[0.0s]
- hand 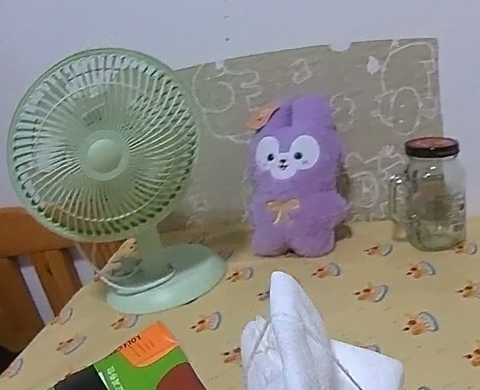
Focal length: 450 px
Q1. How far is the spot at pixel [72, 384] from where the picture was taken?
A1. Roughly 0.141 m

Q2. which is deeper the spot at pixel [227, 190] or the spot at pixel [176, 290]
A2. The spot at pixel [227, 190]

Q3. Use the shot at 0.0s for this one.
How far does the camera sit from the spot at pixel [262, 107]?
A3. Roughly 0.692 m

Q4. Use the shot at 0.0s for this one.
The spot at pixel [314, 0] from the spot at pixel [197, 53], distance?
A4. Roughly 0.194 m

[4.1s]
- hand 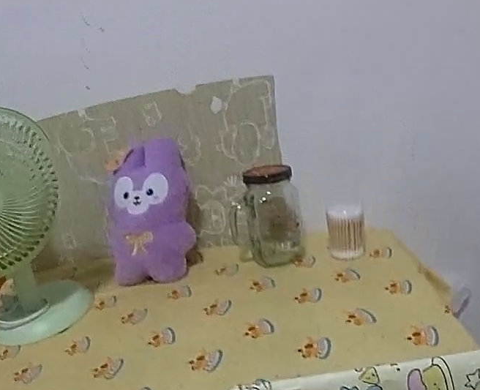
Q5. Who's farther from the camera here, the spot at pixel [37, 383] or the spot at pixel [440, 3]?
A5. The spot at pixel [440, 3]

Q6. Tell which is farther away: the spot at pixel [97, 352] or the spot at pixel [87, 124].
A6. The spot at pixel [87, 124]

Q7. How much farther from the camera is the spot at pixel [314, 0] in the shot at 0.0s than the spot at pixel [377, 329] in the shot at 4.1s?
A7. 0.155 m

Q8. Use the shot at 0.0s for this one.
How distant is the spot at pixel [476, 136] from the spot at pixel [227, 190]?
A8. Roughly 0.405 m

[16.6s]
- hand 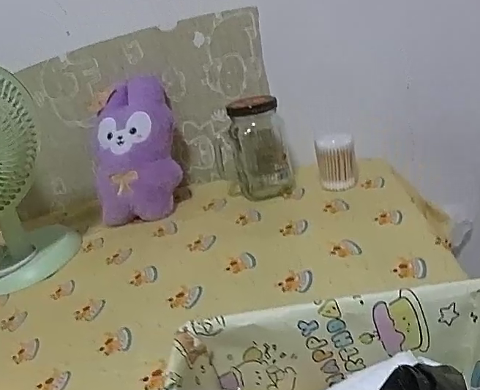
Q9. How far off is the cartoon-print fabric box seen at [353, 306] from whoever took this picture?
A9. Roughly 0.248 m

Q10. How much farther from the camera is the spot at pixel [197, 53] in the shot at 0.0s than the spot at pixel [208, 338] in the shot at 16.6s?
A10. 0.434 m

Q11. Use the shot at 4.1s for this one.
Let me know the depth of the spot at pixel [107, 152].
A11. Roughly 0.756 m

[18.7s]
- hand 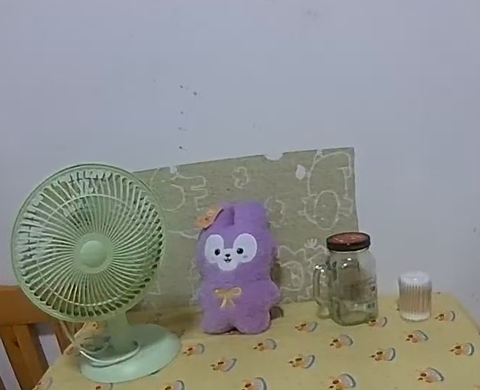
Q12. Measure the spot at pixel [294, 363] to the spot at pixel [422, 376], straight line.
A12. Roughly 0.186 m

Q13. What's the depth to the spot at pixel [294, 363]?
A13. Roughly 0.611 m

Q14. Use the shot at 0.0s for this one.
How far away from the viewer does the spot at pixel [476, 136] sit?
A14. Roughly 0.611 m

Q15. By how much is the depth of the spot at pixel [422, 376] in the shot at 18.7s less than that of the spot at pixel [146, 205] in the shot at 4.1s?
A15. 0.156 m

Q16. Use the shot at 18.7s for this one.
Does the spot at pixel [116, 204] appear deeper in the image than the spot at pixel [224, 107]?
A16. No

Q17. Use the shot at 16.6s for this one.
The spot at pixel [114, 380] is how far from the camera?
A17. Roughly 0.369 m

